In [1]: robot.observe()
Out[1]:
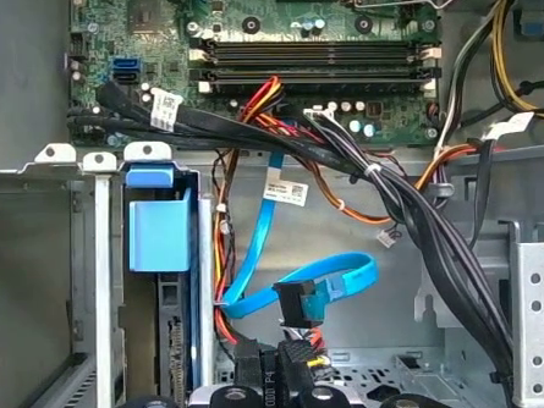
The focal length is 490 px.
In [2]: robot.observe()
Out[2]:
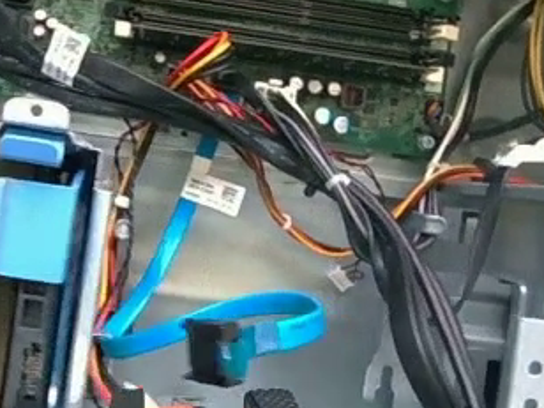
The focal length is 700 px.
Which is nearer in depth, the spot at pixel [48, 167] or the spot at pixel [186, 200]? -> The spot at pixel [48, 167]
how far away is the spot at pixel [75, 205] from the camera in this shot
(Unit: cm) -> 18.4 centimetres
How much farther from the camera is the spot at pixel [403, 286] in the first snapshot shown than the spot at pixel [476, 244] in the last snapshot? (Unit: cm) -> 6.9 centimetres
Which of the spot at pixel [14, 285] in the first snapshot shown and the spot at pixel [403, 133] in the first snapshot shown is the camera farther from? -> The spot at pixel [403, 133] in the first snapshot shown
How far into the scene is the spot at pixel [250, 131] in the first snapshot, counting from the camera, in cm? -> 24.6 centimetres
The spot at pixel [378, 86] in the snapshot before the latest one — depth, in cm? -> 30.2 centimetres
